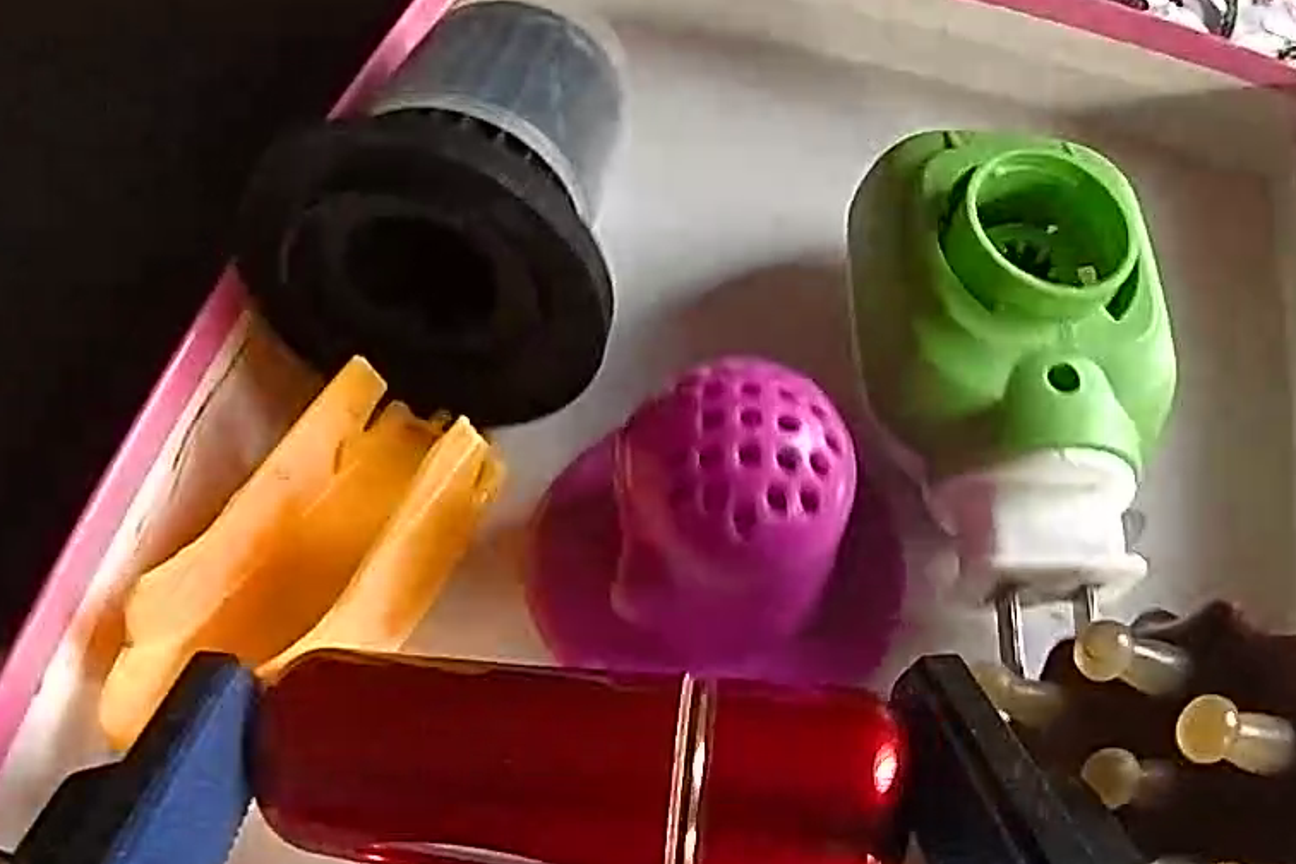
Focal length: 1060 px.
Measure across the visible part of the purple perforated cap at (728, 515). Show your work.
True span ≈ 5.4 cm
Edges: (546, 504), (890, 525)
Apparent span = √((890 − 546)² + (525 − 504)²) = 345 px
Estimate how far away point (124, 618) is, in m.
0.14
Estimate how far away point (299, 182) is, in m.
0.15
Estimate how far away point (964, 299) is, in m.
0.14
